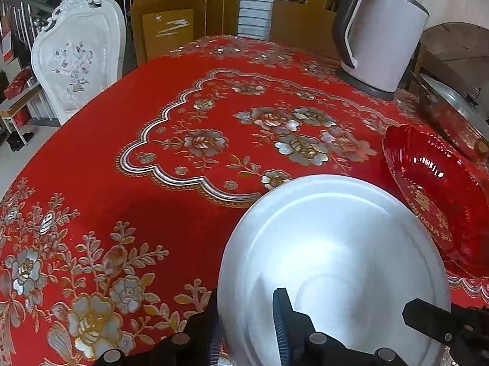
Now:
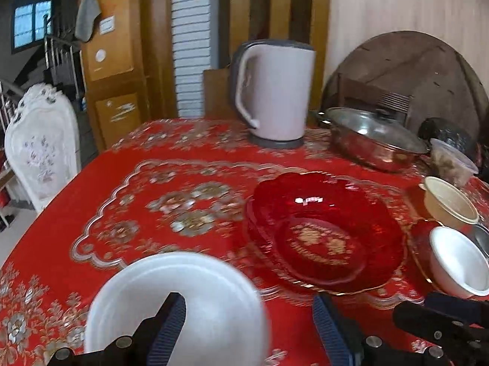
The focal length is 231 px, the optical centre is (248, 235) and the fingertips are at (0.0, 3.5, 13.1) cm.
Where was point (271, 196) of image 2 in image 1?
[399, 144]
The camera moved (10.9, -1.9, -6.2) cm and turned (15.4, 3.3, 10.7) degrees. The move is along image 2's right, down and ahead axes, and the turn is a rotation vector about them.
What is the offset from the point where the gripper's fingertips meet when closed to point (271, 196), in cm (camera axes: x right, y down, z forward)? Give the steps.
Match in image 1: (399, 144)
Lens distortion: too large to triangulate
Estimated depth ~ 30.1 cm
Right of the camera = (x - centre x) * depth / focal length = (271 - 248) * 30.1 / 231 = 3.0 cm
Down from the camera = (y - centre y) * depth / focal length = (196 - 235) * 30.1 / 231 = -5.1 cm
Offset = (right, down, depth) - fingertips = (3.0, -5.1, 30.1) - (0.0, 3.5, 13.1) = (3.0, -8.6, 17.0) cm
If I closed now, would that point be between the fingertips? no
